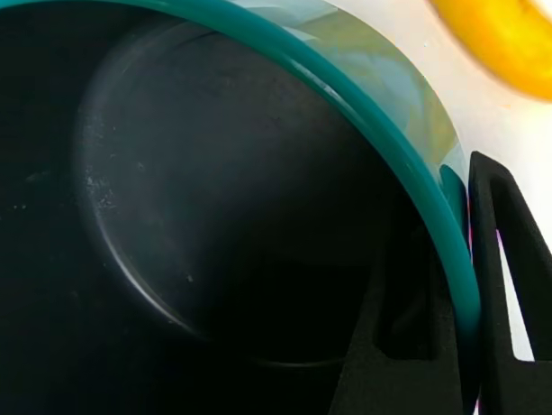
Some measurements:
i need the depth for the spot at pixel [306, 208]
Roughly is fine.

about 125 mm

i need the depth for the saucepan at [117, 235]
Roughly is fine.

about 133 mm

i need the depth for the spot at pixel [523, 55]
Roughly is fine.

about 272 mm

